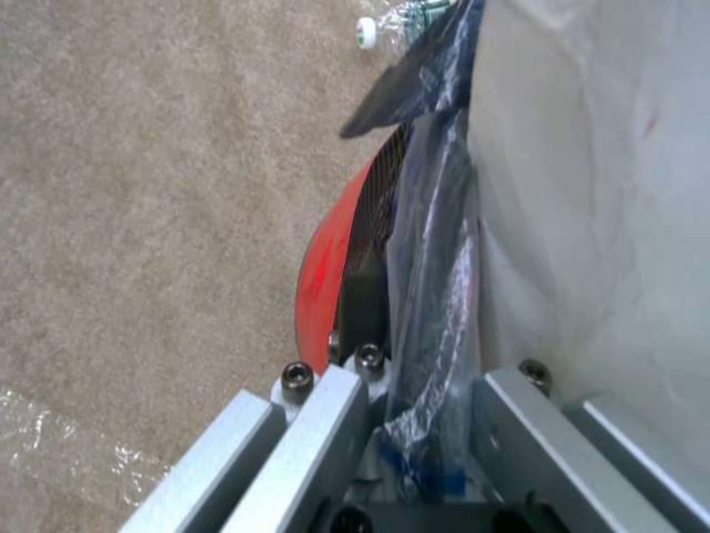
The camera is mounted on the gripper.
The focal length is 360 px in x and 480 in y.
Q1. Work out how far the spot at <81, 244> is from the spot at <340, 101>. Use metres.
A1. 0.358 m

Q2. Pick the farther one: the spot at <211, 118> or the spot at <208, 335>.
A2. the spot at <211, 118>

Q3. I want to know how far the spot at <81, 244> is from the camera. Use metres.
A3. 0.387 m

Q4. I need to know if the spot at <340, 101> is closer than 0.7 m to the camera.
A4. yep

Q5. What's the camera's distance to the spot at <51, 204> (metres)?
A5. 0.391 m

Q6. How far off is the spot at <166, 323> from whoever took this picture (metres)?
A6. 0.388 m

